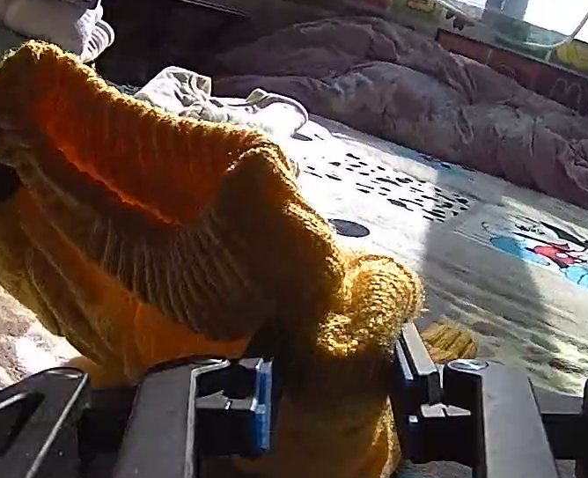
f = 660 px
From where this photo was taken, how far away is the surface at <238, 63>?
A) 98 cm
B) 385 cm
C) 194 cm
C
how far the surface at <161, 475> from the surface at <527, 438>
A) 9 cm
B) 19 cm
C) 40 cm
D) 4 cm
D
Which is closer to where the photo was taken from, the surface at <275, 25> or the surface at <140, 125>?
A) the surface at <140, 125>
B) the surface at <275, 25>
A
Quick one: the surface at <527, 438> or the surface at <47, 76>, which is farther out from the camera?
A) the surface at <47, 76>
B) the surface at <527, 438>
A
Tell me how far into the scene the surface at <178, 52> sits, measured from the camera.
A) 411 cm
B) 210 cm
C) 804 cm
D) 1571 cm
B
